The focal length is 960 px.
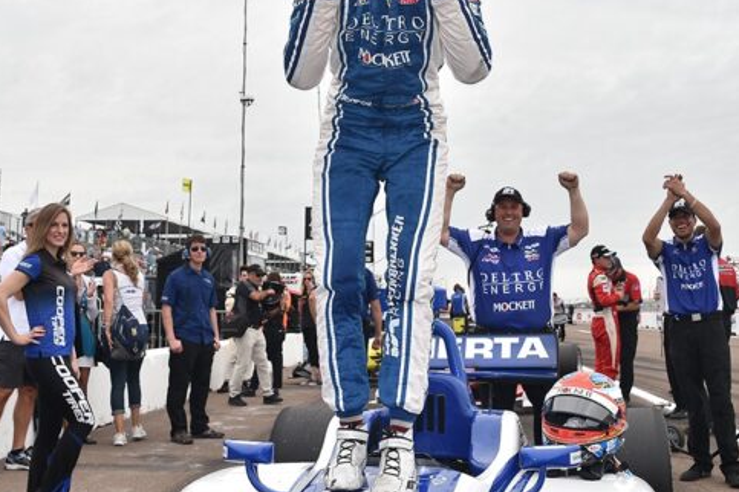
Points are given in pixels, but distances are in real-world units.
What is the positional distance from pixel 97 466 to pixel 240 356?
589 centimetres

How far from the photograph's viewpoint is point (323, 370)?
131 inches

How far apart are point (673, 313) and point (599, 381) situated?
3.42 m

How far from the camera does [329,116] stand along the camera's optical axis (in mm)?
3461

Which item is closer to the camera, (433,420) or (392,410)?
(392,410)

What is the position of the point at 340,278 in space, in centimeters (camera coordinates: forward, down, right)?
(333, 11, -10)

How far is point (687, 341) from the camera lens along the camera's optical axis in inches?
289

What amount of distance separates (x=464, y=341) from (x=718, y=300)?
2.34m

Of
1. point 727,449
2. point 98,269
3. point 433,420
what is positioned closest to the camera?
point 433,420

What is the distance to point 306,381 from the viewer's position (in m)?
18.9

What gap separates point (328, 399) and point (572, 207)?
3061 mm

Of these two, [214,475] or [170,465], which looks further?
[170,465]

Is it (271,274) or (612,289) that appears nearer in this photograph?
(612,289)

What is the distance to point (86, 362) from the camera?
9063 mm

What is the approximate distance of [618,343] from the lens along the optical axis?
12.8 meters

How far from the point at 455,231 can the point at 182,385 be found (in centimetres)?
408

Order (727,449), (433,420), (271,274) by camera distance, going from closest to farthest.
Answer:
(433,420) → (727,449) → (271,274)

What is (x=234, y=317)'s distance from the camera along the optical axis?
13323 millimetres

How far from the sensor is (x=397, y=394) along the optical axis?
3.24 metres

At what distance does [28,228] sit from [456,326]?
12.8 meters

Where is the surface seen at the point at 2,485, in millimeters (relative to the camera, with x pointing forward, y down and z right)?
(6932, 1737, -2666)

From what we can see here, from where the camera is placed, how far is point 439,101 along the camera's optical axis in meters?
3.50

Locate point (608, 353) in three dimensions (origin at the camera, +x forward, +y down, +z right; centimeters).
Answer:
(1277, 139, 310)
